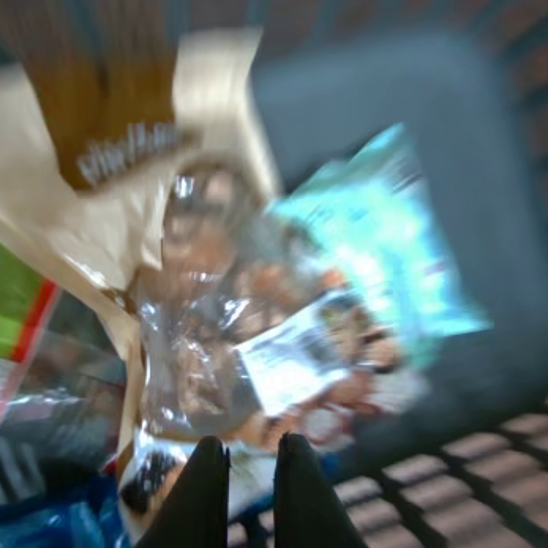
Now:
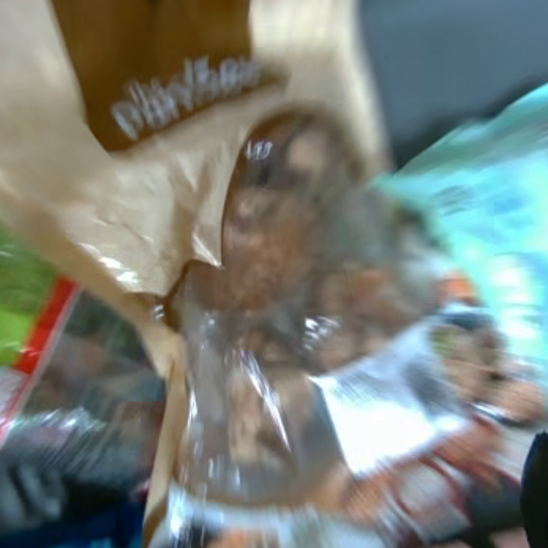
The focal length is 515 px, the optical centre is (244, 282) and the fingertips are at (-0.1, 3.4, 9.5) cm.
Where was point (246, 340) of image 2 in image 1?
[184, 322]
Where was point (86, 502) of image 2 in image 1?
[64, 478]
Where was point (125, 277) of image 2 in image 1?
[96, 277]
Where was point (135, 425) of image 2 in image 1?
[104, 398]
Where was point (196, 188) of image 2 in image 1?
[142, 215]
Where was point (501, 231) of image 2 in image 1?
[359, 237]
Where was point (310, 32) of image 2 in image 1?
[217, 101]
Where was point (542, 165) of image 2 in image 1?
[382, 189]
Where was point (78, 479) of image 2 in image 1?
[57, 453]
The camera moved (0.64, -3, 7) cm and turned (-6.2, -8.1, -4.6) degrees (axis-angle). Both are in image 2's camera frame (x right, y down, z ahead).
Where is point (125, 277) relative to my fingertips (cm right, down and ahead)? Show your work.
Match in image 1: (96, 277)
Lens distortion: small
With the camera's turn undone = (96, 277) rotated by (6.2, 8.1, 4.6) degrees = (174, 213)
Disparity in y = 213 - 277 = -64 px
Pixels from centre = 213 - 282 = -69 px
Depth = (focal length · move down - pixels from centre · move ahead) / disparity = (515 · (-3) - (-69) · 7) / (-64) = (-1545 - (-483)) / (-64) = -1062 / (-64) = 16.6 cm
Right of the camera = (x - centre x) · depth / focal length = (125 - 244) · 16.6 / 515 = -3.8 cm
Down from the camera = (y - centre y) · depth / focal length = (277 - 282) · 16.6 / 515 = -0.2 cm
Offset = (right, down, depth) - fingertips = (-3.8, -0.2, 16.6) - (-0.1, 3.4, 9.5) = (-3.7, -3.6, 7.1) cm
Would the fingertips close on that exact spot? no
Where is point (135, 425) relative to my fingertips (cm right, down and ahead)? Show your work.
Match in image 1: (104, 398)
Lens distortion: small
With the camera's turn undone = (104, 398) rotated by (6.2, 8.1, 4.6) degrees = (175, 330)
Disparity in y = 330 - 425 = -95 px
Pixels from centre = 330 - 282 = 48 px
Depth = (focal length · move down - pixels from centre · move ahead) / disparity = (515 · (-3) - 48 · 7) / (-95) = (-1545 - 336) / (-95) = -1881 / (-95) = 19.8 cm
Right of the camera = (x - centre x) · depth / focal length = (135 - 244) · 19.8 / 515 = -4.2 cm
Down from the camera = (y - centre y) · depth / focal length = (425 - 282) · 19.8 / 515 = 5.5 cm
Offset = (right, down, depth) - fingertips = (-4.2, 5.5, 19.8) - (-0.1, 3.4, 9.5) = (-4.1, 2.1, 10.3) cm
Would the fingertips close on that exact spot? no
